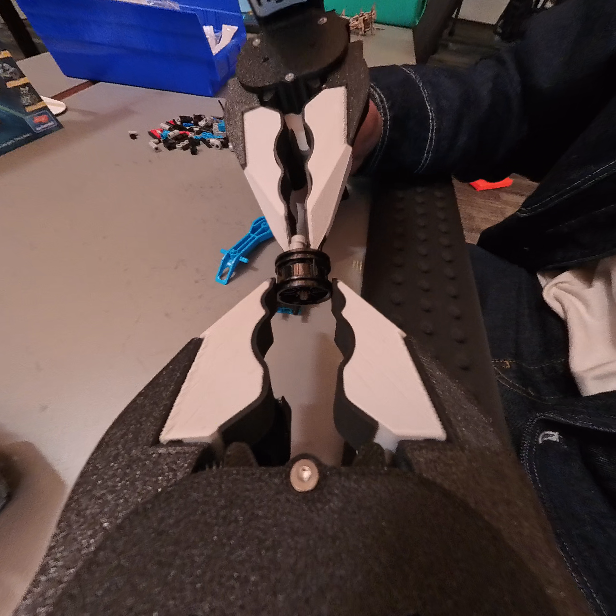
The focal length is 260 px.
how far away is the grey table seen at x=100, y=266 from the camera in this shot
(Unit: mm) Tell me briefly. About 228 mm from the camera.
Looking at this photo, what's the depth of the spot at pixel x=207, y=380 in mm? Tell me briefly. Close to 76 mm.
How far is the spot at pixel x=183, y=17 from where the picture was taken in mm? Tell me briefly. 371 mm, roughly.
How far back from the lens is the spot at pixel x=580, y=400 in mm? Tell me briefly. Estimated at 183 mm.
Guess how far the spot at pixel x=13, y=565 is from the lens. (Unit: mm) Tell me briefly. 123 mm.
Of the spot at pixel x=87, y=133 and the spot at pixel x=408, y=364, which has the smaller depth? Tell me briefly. The spot at pixel x=408, y=364, I think.
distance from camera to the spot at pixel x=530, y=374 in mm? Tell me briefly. Around 275 mm.
